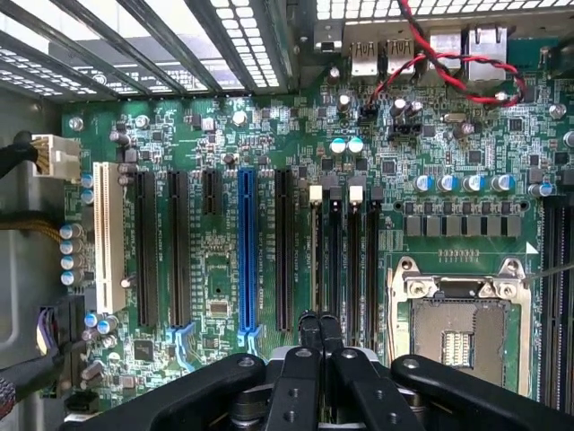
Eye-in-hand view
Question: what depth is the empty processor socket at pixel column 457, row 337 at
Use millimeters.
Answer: Somewhere near 194 mm.

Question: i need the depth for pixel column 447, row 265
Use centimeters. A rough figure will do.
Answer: Looks like 19 cm.

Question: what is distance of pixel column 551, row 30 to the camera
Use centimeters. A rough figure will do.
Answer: 17 cm.

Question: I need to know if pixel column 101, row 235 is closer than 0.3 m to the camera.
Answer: Yes

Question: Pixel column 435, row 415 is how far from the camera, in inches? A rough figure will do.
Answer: Close to 4 in.

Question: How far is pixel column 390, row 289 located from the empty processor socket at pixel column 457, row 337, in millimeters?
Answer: Approximately 46 mm.

